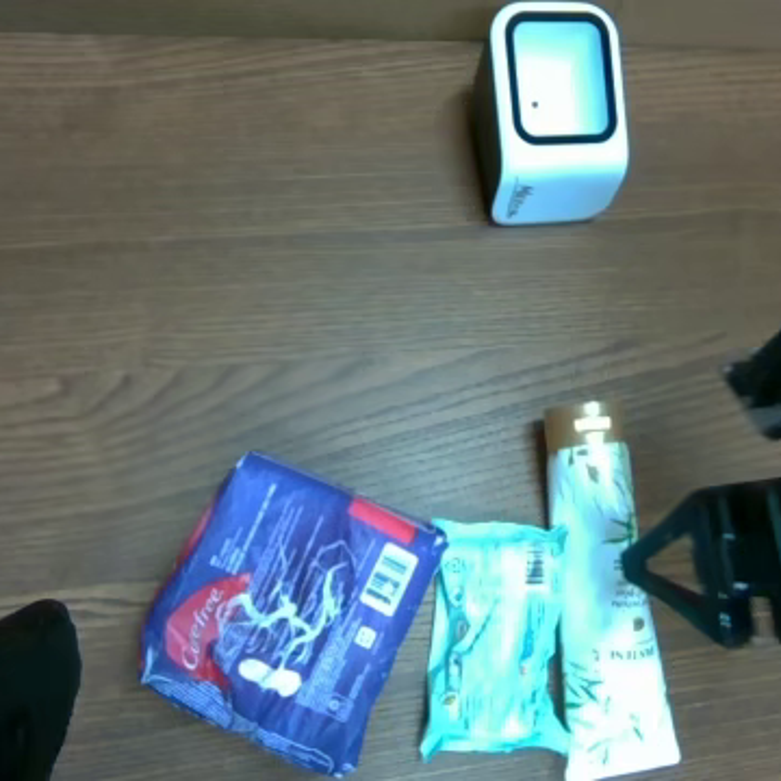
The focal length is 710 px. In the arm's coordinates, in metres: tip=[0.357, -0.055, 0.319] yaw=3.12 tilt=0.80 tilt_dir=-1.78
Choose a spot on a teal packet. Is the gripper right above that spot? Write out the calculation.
Teal packet: pixel (491, 714)
Spot straight below the gripper: (328, 633)
Gap right in the picture ≈ 0.091 m
Gap up in the picture ≈ -0.041 m
Picture right, in the arm's axes = (cos(yaw), sin(yaw)) = (cos(3.12), sin(3.12)) = (-1.000, 0.022)
Picture up, in the arm's axes = (-sin(yaw), cos(yaw)) = (-0.022, -1.000)
Move = gap right × picture right + gap up × picture up = 0.091 × (-1.000, 0.022) + (-0.041) × (-0.022, -1.000) = (-0.090, 0.043) m
Goal = tip + move = (0.357, -0.055) + (-0.090, 0.043) = (0.267, -0.012) m
Distance to move = √((-0.090)² + 0.043²) = 0.100 m
Lined up (within 0.02 m)? 0.100 ≥ 0.02, so no
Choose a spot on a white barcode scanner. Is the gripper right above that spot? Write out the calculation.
White barcode scanner: pixel (549, 79)
Spot straight below the gripper: (328, 633)
Gap right in the picture ≈ 0.121 m
Gap up in the picture ≈ 0.337 m
Picture right, in the arm's axes = (cos(yaw), sin(yaw)) = (cos(3.12), sin(3.12)) = (-1.000, 0.022)
Picture up, in the arm's axes = (-sin(yaw), cos(yaw)) = (-0.022, -1.000)
Move = gap right × picture right + gap up × picture up = 0.121 × (-1.000, 0.022) + 0.337 × (-0.022, -1.000) = (-0.128, -0.334) m
Goal = tip + move = (0.357, -0.055) + (-0.128, -0.334) = (0.229, -0.389) m
Distance to move = √((-0.128)² + (-0.334)²) = 0.358 m
Lined up (within 0.02 m)? 0.358 ≥ 0.02, so no
